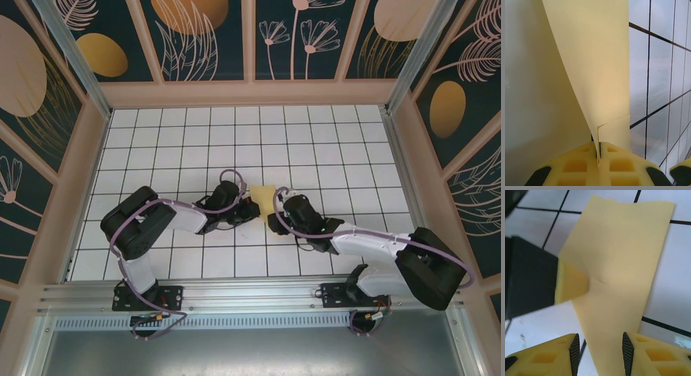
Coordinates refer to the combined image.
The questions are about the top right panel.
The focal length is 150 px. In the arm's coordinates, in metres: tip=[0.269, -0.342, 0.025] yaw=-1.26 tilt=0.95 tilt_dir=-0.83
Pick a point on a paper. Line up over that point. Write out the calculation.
Paper: pixel (597, 58)
Where the gripper would land: (580, 142)
Error right in the image ≈ 0.017 m
Error up in the image ≈ 0.057 m
Image right, in the arm's axes = (cos(yaw), sin(yaw)) = (cos(-1.26), sin(-1.26)) = (0.306, -0.952)
Image up, in the arm's axes = (-sin(yaw), cos(yaw)) = (0.952, 0.306)
Move = error right × image right + error up × image up = 0.017 × (0.306, -0.952) + 0.057 × (0.952, 0.306) = (0.059, 0.001) m
New position = tip + move = (0.269, -0.342) + (0.059, 0.001) = (0.328, -0.341) m
Length of the move = √(0.059² + 0.001²) = 0.059 m
Lined up already (within 0.02 m)? 0.059 ≥ 0.02, so no
